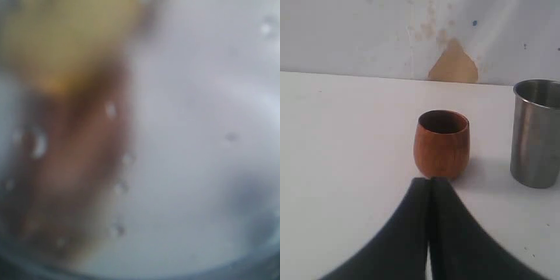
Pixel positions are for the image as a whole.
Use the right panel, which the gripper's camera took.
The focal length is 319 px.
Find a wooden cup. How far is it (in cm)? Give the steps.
Position in the image: (442, 143)
Edge pixels: (414, 141), (469, 147)
Apparent span = √((469 - 414)² + (147 - 141)²) = 55 px
Physical span ≈ 6.9 cm
Distance from the camera = focal length · physical span / apparent span = 319 · 6.9 / 55 = 40.0 cm
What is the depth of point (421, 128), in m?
0.386
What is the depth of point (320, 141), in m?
0.485
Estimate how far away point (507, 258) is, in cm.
6.8
